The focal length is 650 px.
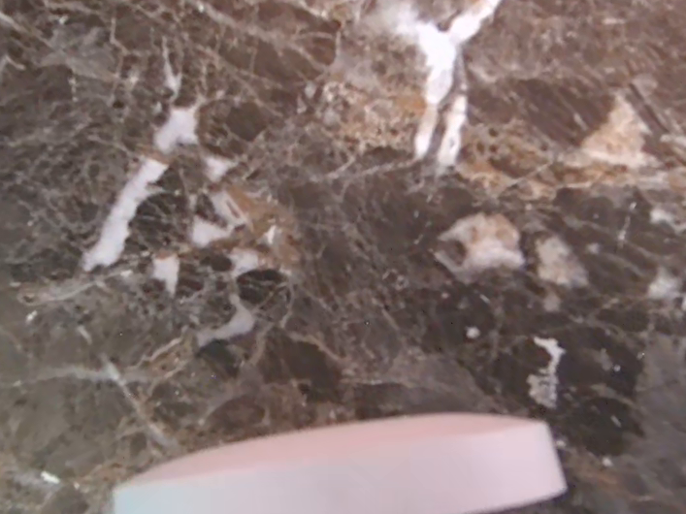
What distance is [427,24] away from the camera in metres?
0.150

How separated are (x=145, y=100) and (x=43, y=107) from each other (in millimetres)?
23

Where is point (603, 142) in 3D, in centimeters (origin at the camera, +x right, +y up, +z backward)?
(5.2, 2.2, -14.6)

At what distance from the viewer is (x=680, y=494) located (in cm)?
12.9

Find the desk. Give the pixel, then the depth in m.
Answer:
[230,84], 0.142 m

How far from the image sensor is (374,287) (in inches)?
5.23

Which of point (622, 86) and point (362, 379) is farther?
point (622, 86)

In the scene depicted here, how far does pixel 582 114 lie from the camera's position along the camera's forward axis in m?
0.147

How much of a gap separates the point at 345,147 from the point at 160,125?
0.131 feet

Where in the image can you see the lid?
[333, 487]

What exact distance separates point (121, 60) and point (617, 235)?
109mm

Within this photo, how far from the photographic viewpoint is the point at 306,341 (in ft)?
0.422

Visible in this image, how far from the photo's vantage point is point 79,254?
128mm

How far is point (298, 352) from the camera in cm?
12.8

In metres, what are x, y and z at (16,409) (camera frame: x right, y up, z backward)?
(-0.064, -0.028, -0.119)

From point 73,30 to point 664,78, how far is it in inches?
5.04

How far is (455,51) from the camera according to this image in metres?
0.148
